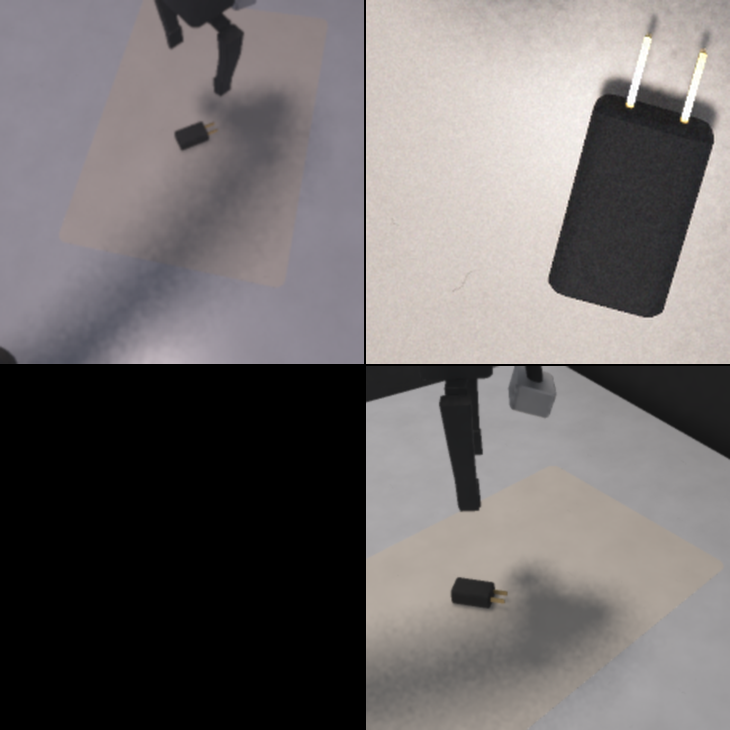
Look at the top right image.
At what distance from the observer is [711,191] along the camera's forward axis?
10.01 inches

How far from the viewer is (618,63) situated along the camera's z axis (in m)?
0.250

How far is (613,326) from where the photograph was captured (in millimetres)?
266

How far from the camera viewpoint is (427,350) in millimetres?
274

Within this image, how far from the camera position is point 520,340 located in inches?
10.63

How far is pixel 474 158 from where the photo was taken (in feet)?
0.852

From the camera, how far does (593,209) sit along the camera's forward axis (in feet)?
0.776

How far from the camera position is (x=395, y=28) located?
0.835 feet

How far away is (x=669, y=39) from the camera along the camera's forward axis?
247mm
